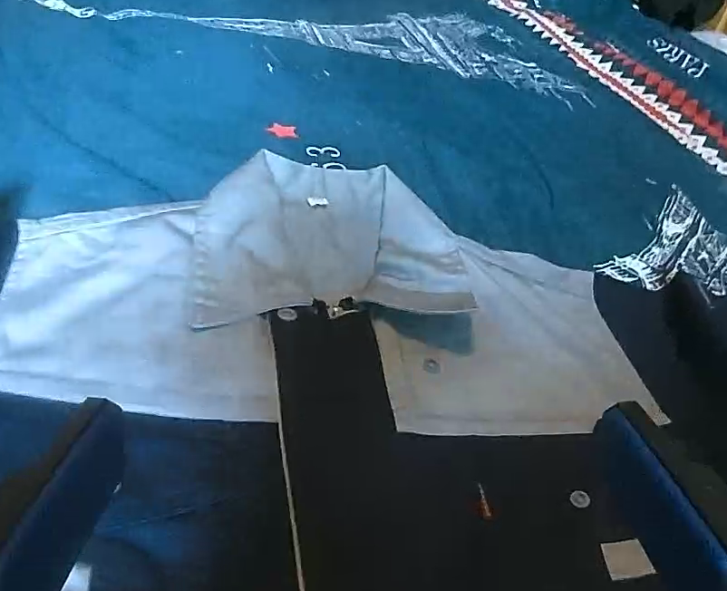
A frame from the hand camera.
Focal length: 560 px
How far off is the point at x=334, y=88 from whoever took this picture?
=> I'd estimate 56.1cm.
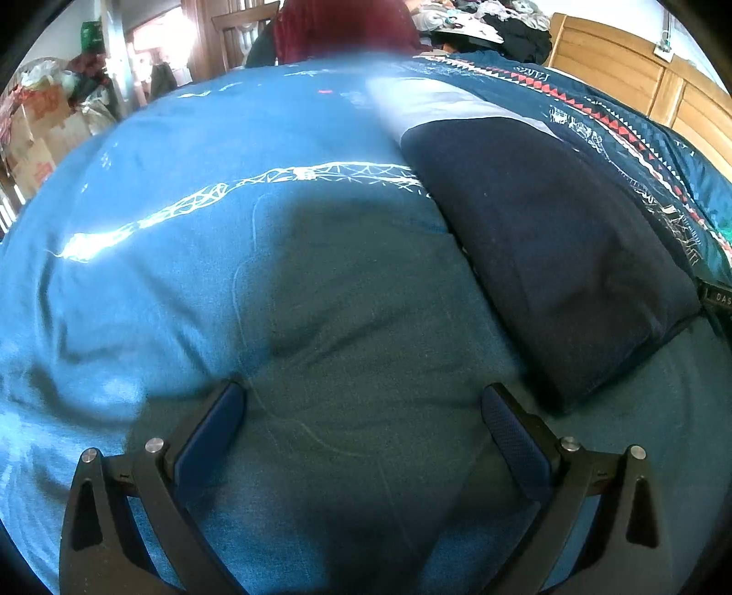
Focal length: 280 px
How far off is the point at x=487, y=283 from whoever took this picture?
=> I'd estimate 13.5cm.
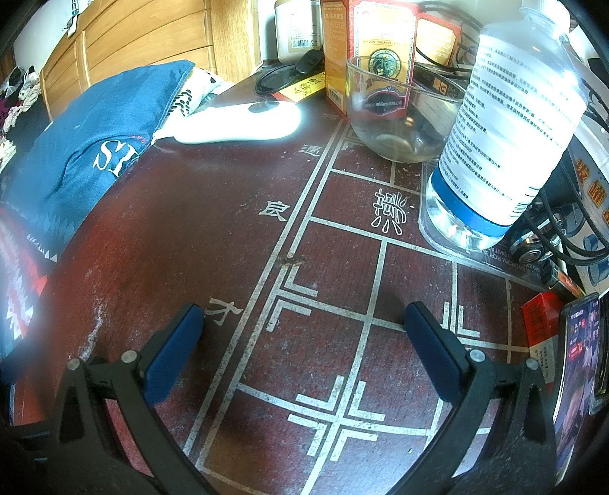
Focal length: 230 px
How far off is the point at x=344, y=154 from whoever took this picture?
=> I'd estimate 17.5cm.
